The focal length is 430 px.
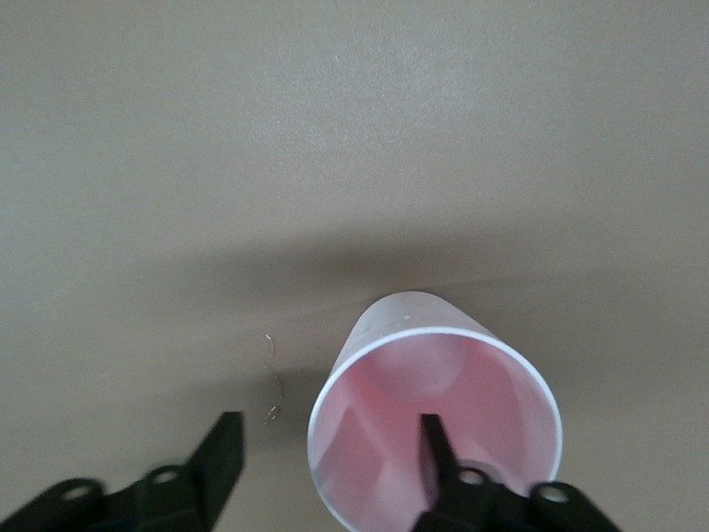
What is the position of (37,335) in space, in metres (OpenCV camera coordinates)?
(-0.156, 0.031, 0.206)

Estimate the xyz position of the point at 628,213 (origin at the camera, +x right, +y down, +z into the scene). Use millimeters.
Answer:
(122, -26, 192)

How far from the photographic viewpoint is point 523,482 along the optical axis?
138 millimetres

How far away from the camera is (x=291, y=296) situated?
0.20 m

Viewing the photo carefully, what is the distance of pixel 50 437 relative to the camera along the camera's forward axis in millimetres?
217

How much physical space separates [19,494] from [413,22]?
30.2 centimetres

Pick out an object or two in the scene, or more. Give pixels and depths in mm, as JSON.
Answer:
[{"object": "pink cup", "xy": [378, 442], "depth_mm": 176}]

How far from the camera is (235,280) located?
200 millimetres

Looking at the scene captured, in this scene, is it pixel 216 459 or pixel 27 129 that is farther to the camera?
pixel 27 129

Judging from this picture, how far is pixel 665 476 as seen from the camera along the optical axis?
0.22 m

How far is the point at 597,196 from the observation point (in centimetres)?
19.1

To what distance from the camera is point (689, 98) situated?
0.597ft

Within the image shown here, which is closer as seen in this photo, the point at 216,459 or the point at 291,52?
the point at 216,459

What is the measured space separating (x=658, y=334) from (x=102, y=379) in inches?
10.68

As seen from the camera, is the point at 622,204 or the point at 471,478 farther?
the point at 622,204

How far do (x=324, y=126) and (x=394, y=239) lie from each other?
5.8cm

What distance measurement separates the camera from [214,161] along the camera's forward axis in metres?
0.19

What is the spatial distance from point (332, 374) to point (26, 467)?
0.20 meters
